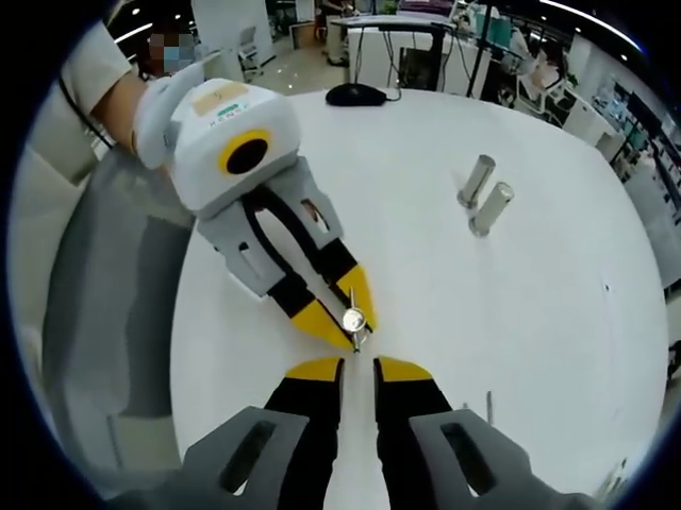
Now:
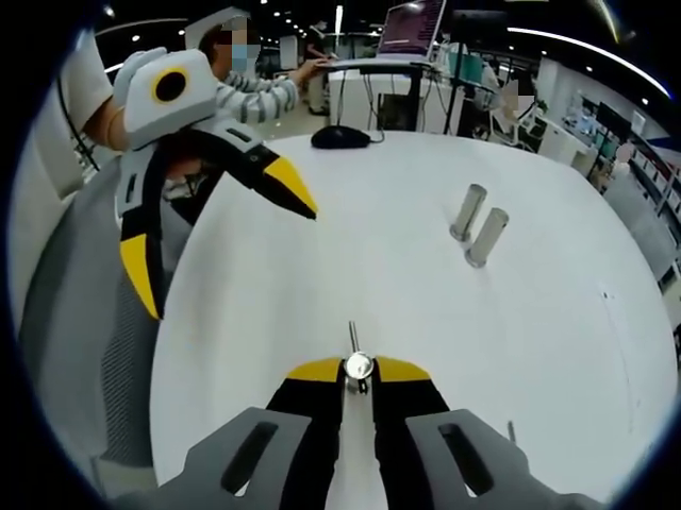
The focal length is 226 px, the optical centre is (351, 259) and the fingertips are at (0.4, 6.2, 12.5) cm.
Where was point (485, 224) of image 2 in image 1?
[490, 196]
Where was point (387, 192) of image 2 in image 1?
[399, 154]
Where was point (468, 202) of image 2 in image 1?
[476, 172]
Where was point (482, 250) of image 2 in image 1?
[485, 221]
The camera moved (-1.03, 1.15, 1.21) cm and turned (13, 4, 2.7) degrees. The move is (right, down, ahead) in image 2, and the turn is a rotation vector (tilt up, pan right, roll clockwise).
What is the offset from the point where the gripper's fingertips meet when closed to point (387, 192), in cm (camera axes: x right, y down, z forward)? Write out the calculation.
Same point in image 1: (399, 154)
Lens distortion: too large to triangulate
Depth by eye: about 28.7 cm
Right of the camera: about 4.8 cm
Down from the camera: about -8.9 cm
Offset = (right, down, depth) - fingertips = (4.8, -8.9, 28.7) - (0.4, 6.2, 12.5) = (4.4, -15.1, 16.2) cm
Between the fingers? no
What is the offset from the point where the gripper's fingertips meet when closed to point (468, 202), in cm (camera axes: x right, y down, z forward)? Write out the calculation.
Same point in image 1: (476, 172)
Lens distortion: too large to triangulate
Depth by eye: about 20.2 cm
Right of the camera: about 11.8 cm
Down from the camera: about -5.8 cm
Offset = (right, down, depth) - fingertips = (11.8, -5.8, 20.2) - (0.4, 6.2, 12.5) = (11.4, -12.0, 7.7) cm
Between the fingers? no
